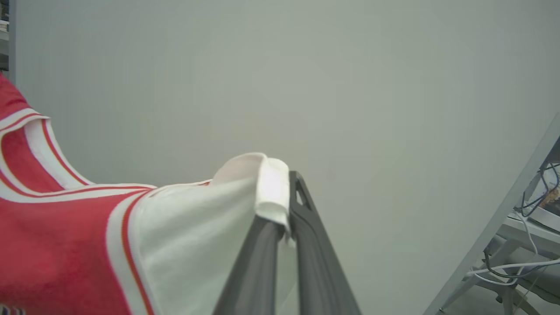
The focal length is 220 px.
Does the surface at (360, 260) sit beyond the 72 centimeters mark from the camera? nope
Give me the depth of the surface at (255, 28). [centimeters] 38.3 centimeters, roughly.
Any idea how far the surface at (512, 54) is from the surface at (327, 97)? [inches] Looks like 12.0 inches.
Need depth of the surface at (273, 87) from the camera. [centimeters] Its depth is about 41.2 centimeters.
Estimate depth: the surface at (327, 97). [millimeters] The depth is 406 millimeters.
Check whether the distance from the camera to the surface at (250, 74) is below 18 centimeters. nope
